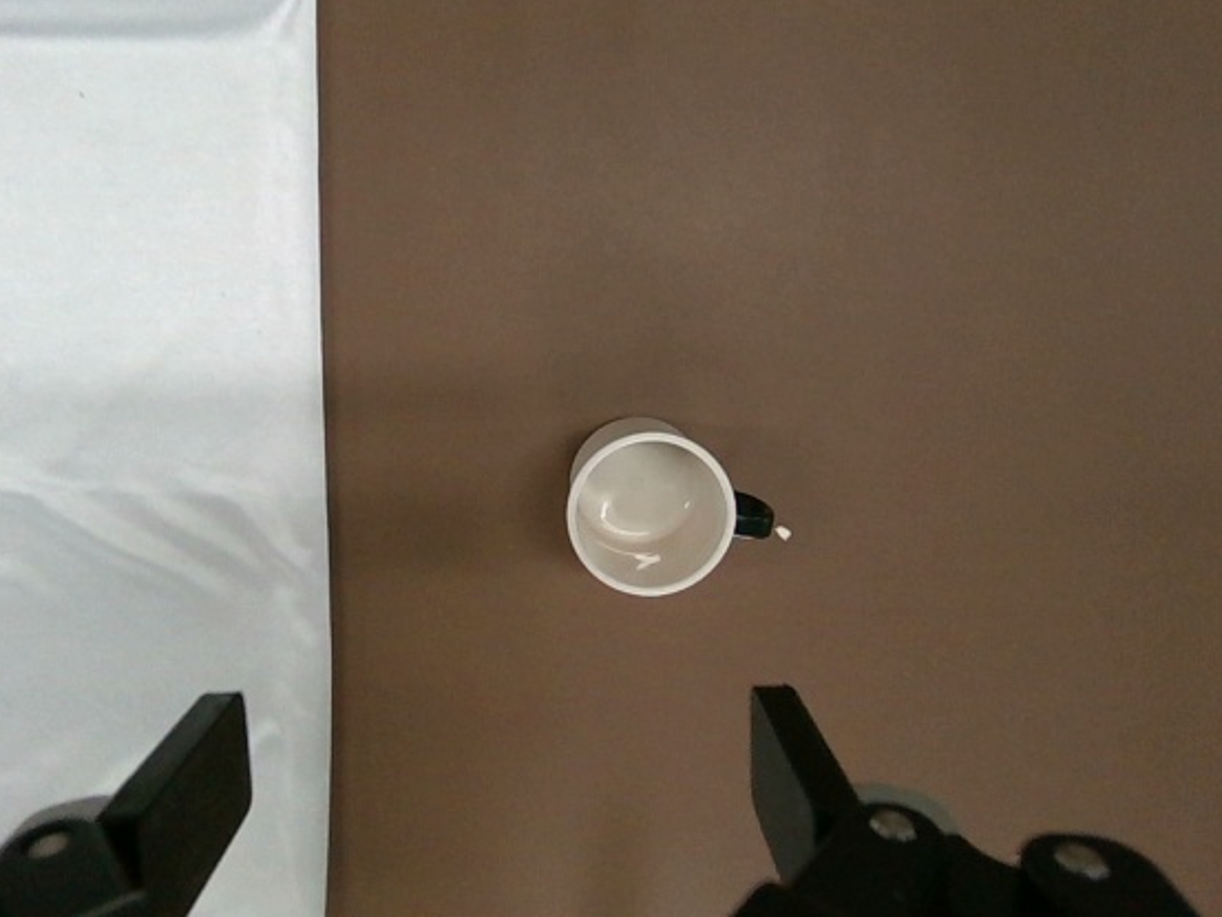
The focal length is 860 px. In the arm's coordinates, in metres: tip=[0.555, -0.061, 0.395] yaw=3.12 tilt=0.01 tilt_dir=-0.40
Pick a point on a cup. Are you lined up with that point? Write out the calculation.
Cup: at (657, 513)
Spot straight below the gripper: (541, 413)
Offset right in the image ≈ 0.074 m
Offset up in the image ≈ -0.066 m
Image right, in the arm's axes = (cos(yaw), sin(yaw)) = (cos(3.12), sin(3.12)) = (-1.000, 0.022)
Image up, in the arm's axes = (-sin(yaw), cos(yaw)) = (-0.022, -1.000)
Move = offset right × image right + offset up × image up = 0.074 × (-1.000, 0.022) + (-0.066) × (-0.022, -1.000) = (-0.073, 0.068) m
Goal = tip + move = (0.555, -0.061) + (-0.073, 0.068) = (0.482, 0.007) m
Distance to move = √((-0.073)² + 0.068²) = 0.100 m
Lined up (within 0.02 m)? 0.100 ≥ 0.02, so no
